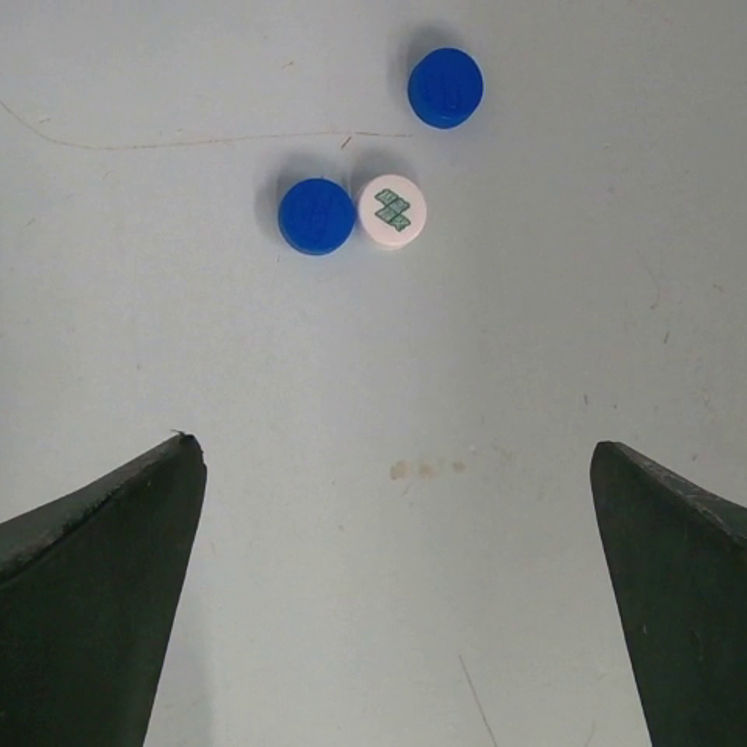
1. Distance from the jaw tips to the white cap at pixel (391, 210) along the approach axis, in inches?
5.7 inches
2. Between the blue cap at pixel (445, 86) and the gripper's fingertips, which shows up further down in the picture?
the gripper's fingertips
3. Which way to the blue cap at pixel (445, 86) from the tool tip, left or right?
right
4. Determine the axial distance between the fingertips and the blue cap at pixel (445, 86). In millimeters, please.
185 millimeters
